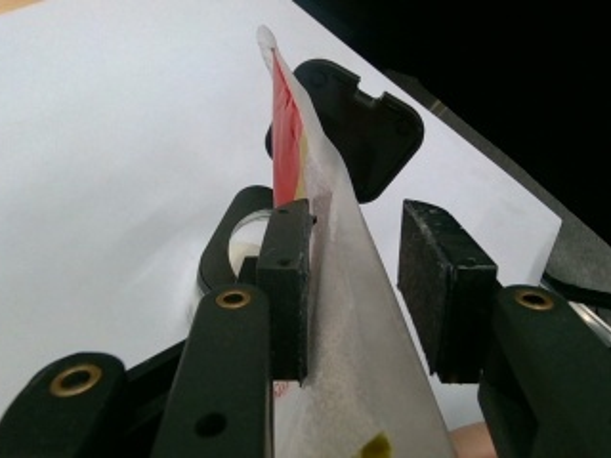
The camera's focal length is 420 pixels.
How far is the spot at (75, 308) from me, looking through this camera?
0.259 metres
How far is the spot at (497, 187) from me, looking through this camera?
0.432 metres
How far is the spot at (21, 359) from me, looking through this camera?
0.238 metres
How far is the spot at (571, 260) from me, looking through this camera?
1.387 metres
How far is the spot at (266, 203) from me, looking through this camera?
0.241 metres
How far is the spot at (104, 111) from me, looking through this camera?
0.327 metres
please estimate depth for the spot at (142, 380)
0.069 metres
